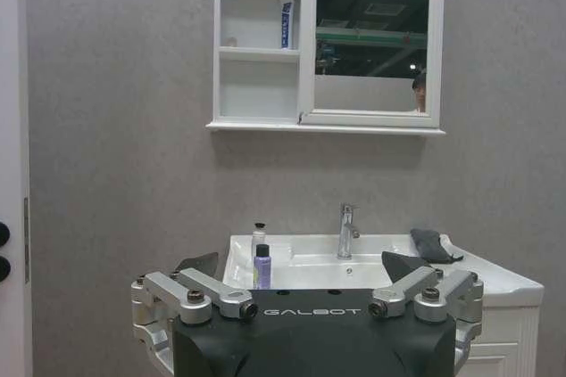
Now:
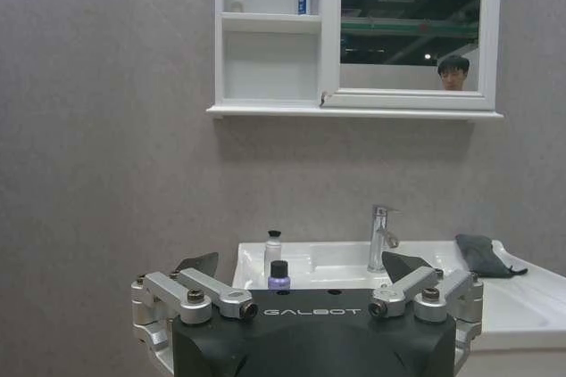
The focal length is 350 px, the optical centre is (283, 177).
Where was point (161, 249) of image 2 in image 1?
[165, 240]
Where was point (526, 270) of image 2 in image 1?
[462, 257]
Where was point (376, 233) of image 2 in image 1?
[343, 227]
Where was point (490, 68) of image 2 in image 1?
[435, 94]
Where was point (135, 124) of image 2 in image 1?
[145, 135]
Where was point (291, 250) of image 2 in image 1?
[274, 241]
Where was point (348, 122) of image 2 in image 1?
[322, 136]
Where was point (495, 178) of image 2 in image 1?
[442, 183]
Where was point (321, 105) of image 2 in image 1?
[299, 123]
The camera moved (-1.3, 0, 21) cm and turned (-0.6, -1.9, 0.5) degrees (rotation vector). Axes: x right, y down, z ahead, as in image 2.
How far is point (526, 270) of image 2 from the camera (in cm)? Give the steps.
Same point in image 1: (462, 257)
Lens distortion: small
Without the rotation = (462, 257) rotated by (0.6, 1.9, -0.5) degrees = (477, 253)
Parallax in x = 477 - 526 = -49 px
Pixels from centre = 477 - 283 = 194 px
Depth = (focal length × move right - pixels from centre × move ahead) / parallax = (350 × (-1.3) - 194 × 21) / (-49) = (-455 - 4074) / (-49) = -4529 / (-49) = 92.4 cm
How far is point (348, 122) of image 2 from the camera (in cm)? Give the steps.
Same point in image 1: (322, 136)
Lens distortion: small
Without the rotation = (322, 136) rotated by (0.6, 1.9, -0.5) degrees = (333, 132)
Parallax in x = 333 - 348 = -15 px
Pixels from centre = 333 - 283 = 50 px
Depth = (focal length × move right - pixels from centre × move ahead) / parallax = (350 × (-1.3) - 50 × 21) / (-15) = (-455 - 1050) / (-15) = -1505 / (-15) = 100.3 cm
